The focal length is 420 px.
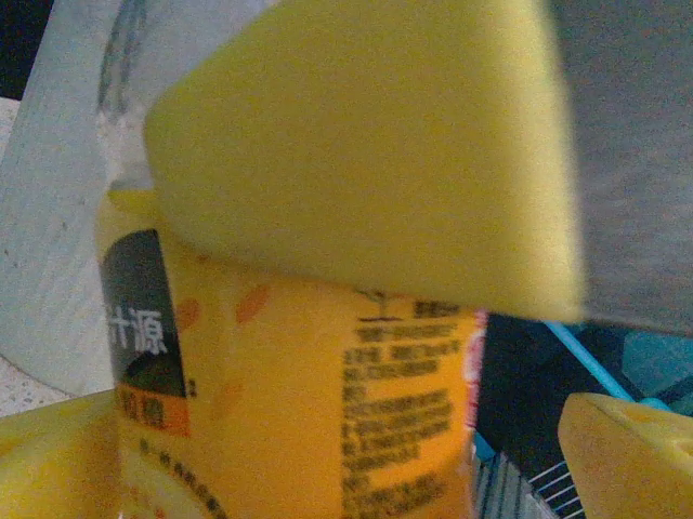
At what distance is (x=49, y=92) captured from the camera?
22.4 cm

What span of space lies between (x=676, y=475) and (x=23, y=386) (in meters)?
0.361

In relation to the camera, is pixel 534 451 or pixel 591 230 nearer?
pixel 591 230

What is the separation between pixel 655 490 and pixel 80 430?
0.095 m

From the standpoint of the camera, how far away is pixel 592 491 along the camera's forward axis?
0.081m

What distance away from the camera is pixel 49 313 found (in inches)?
10.48

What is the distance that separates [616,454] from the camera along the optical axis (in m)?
0.075

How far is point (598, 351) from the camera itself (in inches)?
24.67

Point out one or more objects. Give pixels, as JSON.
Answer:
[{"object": "upright orange-labelled bottle", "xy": [292, 411]}]

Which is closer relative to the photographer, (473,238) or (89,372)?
(473,238)

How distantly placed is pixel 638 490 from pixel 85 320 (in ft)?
0.952

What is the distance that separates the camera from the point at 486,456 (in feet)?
2.252

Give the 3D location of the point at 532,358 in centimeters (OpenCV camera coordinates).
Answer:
(29.5, 15.8, 66.6)

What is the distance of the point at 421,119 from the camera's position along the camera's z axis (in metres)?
0.036

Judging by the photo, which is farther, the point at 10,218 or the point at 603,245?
the point at 10,218

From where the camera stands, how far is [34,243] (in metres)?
0.252

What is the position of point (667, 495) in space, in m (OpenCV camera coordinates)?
(0.049, 0.036, 0.063)

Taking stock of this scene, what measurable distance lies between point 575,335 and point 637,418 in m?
0.641
